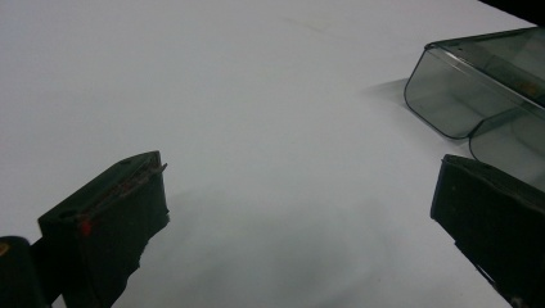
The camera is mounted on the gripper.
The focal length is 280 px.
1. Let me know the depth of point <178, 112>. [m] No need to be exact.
0.18 m
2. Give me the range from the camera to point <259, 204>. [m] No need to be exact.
0.14 m
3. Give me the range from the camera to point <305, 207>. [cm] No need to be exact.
14 cm
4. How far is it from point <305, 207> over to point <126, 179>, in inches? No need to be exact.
4 in
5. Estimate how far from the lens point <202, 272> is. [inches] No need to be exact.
5 in
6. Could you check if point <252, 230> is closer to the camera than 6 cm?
Nope
